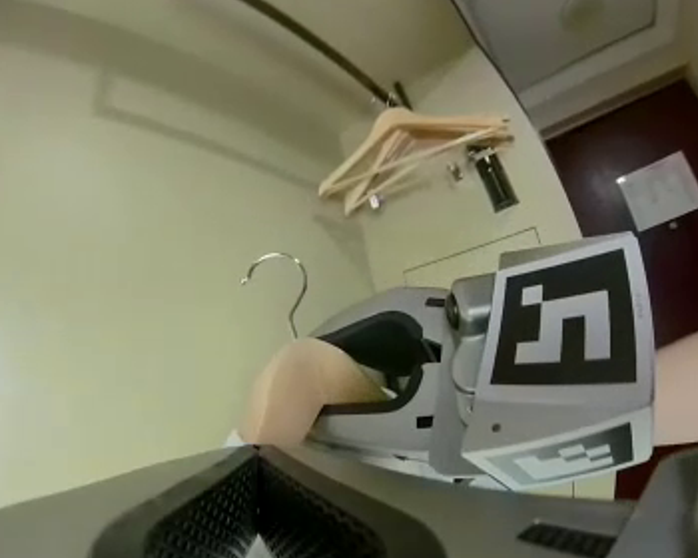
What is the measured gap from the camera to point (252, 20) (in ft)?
1.96

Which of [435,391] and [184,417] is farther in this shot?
[184,417]

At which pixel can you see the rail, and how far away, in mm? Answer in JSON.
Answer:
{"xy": [280, 20], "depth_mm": 470}

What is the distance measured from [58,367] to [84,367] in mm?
35

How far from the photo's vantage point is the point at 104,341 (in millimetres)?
319

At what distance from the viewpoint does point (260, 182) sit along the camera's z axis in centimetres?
68.0

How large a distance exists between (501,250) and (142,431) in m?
0.85

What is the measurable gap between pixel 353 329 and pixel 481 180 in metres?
0.74

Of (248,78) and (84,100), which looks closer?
(84,100)

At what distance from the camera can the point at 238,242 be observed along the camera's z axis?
1.884 ft

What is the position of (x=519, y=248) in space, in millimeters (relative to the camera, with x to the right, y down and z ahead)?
(430, -78, 761)

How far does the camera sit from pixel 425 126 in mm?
687

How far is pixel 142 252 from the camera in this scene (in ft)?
1.32

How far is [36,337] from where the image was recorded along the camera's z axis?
245 mm

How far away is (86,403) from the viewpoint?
27.6cm

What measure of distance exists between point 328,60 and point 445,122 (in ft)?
1.32

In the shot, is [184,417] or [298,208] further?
[298,208]

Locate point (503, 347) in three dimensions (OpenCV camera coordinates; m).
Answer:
(0.058, 0.024, 0.111)
